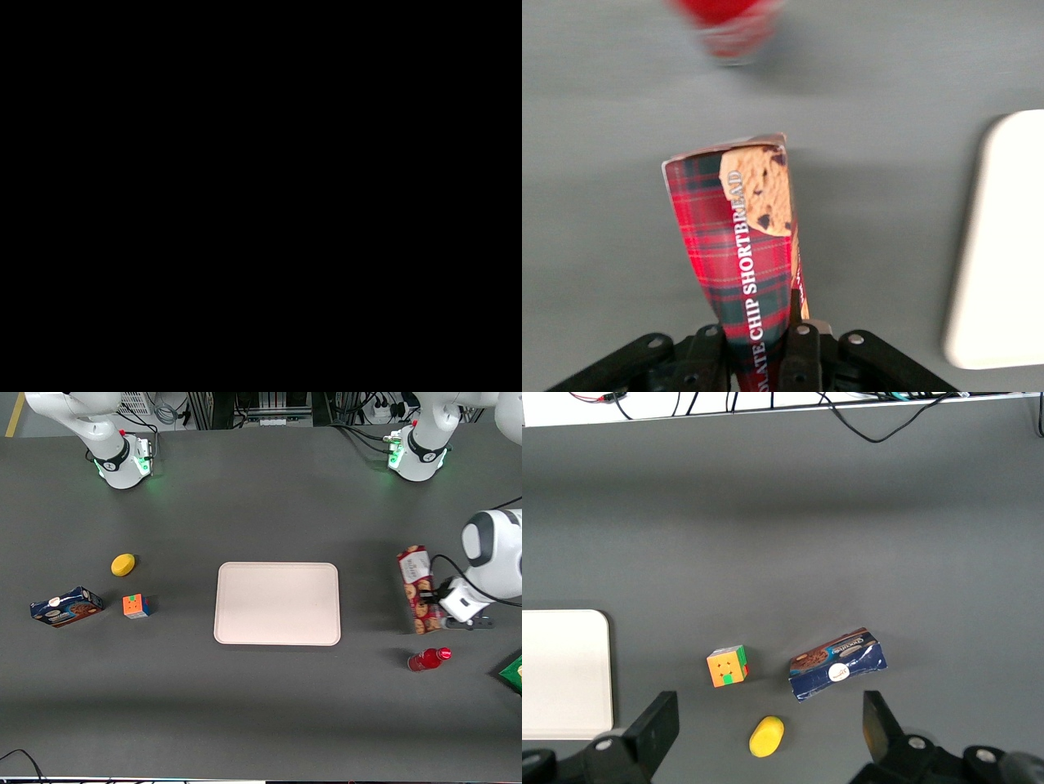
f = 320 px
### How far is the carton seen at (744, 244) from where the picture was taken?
~4.0 inches

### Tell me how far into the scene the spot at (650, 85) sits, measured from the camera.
~8.8 inches

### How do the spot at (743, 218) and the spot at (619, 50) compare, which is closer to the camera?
the spot at (743, 218)

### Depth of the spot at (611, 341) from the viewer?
~10.7 inches

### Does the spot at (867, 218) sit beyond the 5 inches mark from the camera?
yes

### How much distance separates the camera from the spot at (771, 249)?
~4.1 inches

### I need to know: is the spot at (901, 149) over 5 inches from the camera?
yes

